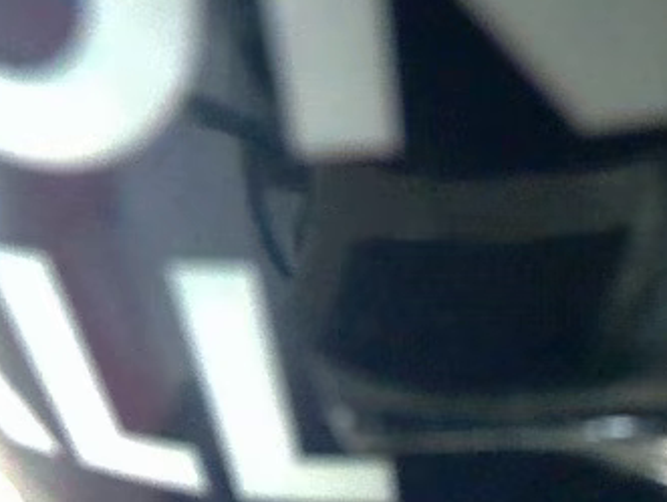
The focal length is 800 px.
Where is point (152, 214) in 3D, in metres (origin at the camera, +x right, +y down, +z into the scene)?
(-0.009, -0.002, 0.042)

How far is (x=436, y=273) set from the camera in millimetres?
41

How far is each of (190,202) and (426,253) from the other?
0.49 inches

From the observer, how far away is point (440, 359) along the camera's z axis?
4.3 cm

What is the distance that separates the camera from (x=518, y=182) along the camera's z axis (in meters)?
0.039

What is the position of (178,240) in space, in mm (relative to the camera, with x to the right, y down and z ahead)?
(-8, 0, 43)

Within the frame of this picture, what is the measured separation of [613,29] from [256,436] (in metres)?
0.029

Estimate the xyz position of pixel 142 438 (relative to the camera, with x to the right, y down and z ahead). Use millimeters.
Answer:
(-12, 11, 49)

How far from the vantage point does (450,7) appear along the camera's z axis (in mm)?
37

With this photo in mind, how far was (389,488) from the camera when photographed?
0.046m

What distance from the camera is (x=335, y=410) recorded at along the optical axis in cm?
4.4

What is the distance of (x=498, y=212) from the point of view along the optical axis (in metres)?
0.040

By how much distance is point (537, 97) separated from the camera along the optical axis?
0.038m

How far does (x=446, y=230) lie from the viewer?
4.0 centimetres
